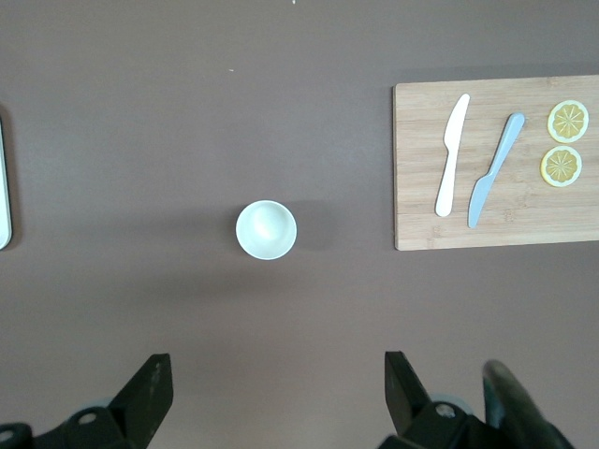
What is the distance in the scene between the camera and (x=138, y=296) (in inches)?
21.62

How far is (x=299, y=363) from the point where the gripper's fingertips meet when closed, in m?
0.435

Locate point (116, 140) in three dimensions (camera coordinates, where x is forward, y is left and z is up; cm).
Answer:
(51.7, 26.6, 12.3)

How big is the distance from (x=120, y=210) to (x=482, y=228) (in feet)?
1.755

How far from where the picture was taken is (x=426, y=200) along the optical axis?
524 mm

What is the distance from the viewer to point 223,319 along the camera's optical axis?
557mm

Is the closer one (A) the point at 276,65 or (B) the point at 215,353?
(A) the point at 276,65

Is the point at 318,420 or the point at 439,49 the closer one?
the point at 439,49

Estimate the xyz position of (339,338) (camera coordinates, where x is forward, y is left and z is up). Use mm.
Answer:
(565, -59, -175)

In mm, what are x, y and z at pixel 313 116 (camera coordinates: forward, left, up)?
(520, -16, 157)

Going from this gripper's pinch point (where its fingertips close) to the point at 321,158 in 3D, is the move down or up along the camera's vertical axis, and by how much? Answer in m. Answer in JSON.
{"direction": "up", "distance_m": 0.158}

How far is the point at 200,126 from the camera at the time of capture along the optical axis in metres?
0.518

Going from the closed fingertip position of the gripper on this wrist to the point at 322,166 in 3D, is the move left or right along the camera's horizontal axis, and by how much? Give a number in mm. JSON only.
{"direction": "right", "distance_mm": 41}

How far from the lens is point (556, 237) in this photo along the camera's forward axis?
53.9 cm

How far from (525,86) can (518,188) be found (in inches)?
5.66

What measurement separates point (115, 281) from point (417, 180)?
474mm

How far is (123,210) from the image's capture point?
0.531 m

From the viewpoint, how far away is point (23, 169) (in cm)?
52.0

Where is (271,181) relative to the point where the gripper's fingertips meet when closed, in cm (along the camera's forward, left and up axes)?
(36.7, 3.3, 12.6)

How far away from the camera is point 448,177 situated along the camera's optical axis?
51.7 centimetres

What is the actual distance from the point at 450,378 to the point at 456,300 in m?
0.130

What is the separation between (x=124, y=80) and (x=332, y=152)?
12.28 inches

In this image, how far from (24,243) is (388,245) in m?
0.544

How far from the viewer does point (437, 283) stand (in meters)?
0.556

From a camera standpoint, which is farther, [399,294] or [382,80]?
[399,294]
